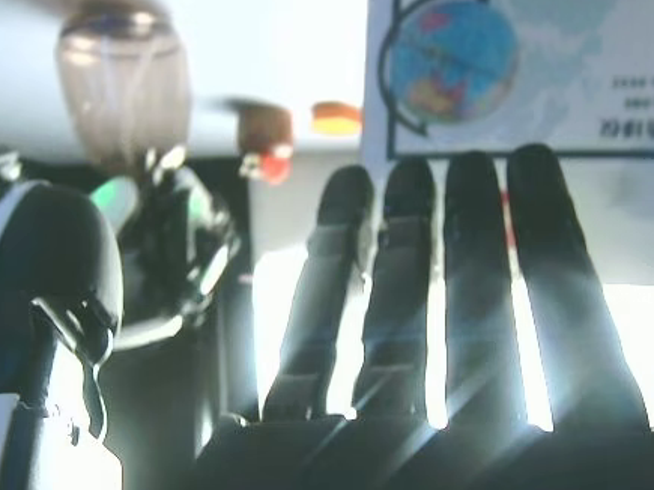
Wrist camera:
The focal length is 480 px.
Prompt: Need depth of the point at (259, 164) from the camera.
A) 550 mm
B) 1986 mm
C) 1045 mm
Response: A) 550 mm

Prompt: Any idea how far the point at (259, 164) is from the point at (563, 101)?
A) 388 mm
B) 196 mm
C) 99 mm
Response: A) 388 mm

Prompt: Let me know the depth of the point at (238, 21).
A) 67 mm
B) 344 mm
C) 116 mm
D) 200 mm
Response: B) 344 mm

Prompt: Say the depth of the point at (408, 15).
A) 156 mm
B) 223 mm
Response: B) 223 mm

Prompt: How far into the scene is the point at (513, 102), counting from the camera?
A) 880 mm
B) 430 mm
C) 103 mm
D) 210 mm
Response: D) 210 mm

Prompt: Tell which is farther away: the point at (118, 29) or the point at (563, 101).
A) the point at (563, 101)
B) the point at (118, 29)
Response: B) the point at (118, 29)

